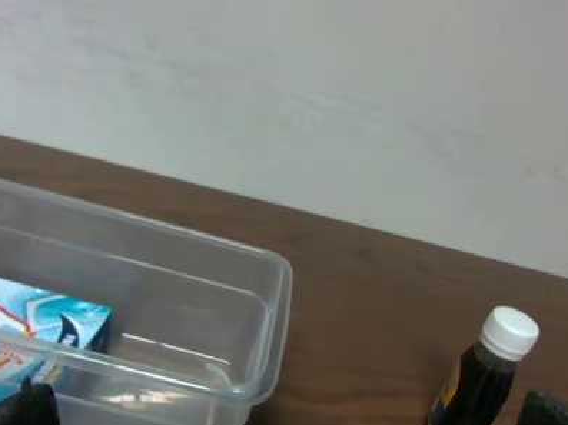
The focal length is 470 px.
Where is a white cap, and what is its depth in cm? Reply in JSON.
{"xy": [508, 329], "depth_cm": 27.8}
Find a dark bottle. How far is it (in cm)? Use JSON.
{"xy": [467, 405], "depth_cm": 29.7}
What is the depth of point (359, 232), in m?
0.61
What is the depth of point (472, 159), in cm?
57.4
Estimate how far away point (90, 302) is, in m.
0.33
